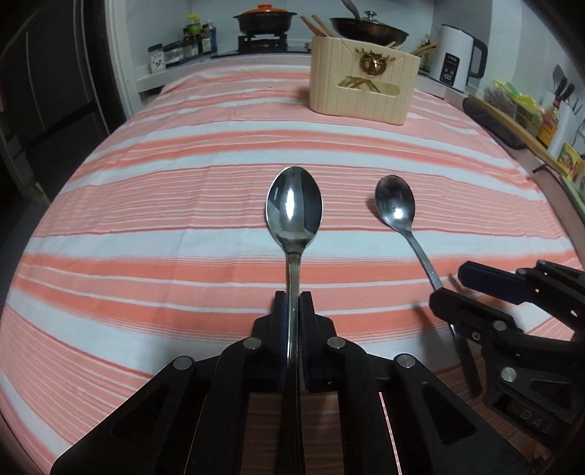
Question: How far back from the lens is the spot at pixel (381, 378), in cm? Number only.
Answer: 6.3

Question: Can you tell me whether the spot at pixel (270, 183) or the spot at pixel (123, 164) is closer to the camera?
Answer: spot at pixel (270, 183)

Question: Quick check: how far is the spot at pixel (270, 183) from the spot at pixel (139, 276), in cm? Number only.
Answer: 13.1

